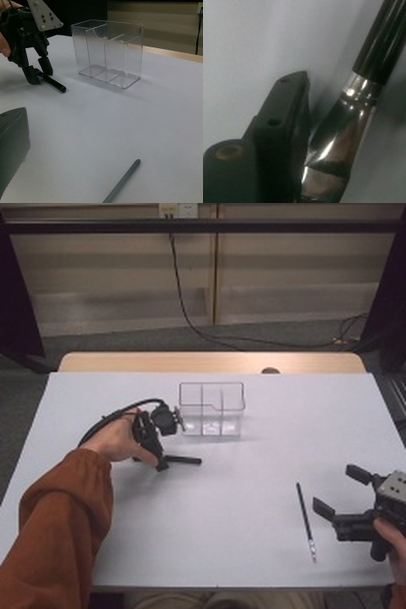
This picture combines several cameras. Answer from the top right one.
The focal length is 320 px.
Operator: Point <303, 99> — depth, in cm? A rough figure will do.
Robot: Approx. 9 cm.
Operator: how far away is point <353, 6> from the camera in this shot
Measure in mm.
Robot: Approx. 100 mm.
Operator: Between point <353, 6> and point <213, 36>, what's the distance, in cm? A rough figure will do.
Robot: Approx. 5 cm.
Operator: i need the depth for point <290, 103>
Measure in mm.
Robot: Approx. 78 mm.
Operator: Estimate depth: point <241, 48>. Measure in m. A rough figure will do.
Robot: Approx. 0.11 m.
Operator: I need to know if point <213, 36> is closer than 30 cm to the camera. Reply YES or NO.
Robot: YES.
